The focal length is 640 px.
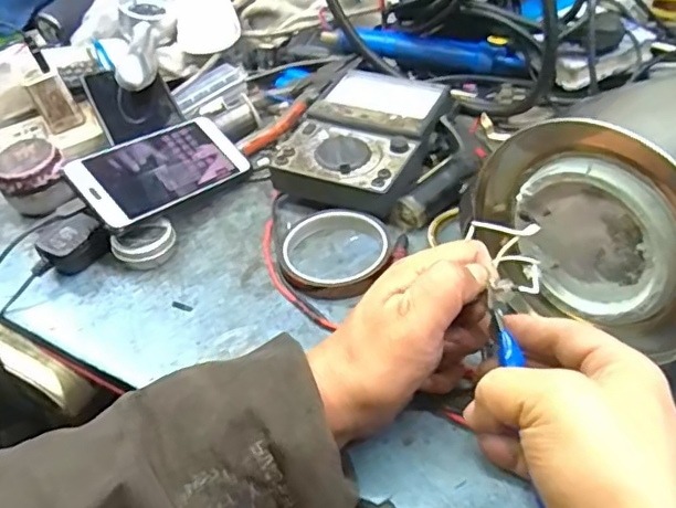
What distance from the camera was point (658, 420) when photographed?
26.0 centimetres

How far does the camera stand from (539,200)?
38.9 centimetres

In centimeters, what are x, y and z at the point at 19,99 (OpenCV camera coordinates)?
(-33.8, -16.4, 67.4)

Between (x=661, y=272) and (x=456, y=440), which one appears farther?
(x=456, y=440)

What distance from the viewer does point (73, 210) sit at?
509 mm

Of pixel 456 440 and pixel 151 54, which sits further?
pixel 151 54

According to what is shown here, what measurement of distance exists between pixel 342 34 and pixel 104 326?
0.412 m

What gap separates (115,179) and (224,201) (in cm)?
9.7

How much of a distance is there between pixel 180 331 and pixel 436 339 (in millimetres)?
217

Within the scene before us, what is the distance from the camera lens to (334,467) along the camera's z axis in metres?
0.328

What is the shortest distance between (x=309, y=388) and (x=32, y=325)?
0.276 meters

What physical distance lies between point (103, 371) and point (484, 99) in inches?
17.73

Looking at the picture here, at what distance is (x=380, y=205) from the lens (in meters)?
0.531

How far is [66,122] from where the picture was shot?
636 mm

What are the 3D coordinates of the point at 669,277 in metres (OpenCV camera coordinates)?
(0.179, 0.013, 0.343)

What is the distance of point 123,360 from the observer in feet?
1.510

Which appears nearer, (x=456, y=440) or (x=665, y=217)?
(x=665, y=217)

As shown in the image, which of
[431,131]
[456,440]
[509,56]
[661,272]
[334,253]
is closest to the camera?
[661,272]

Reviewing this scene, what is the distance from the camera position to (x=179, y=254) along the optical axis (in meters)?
0.535

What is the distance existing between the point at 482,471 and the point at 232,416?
150 millimetres

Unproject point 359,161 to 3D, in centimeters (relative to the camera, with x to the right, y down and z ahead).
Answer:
(1.8, -7.8, 53.4)

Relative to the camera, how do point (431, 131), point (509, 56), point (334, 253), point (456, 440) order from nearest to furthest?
1. point (456, 440)
2. point (334, 253)
3. point (431, 131)
4. point (509, 56)

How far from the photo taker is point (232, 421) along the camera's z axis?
1.068 ft
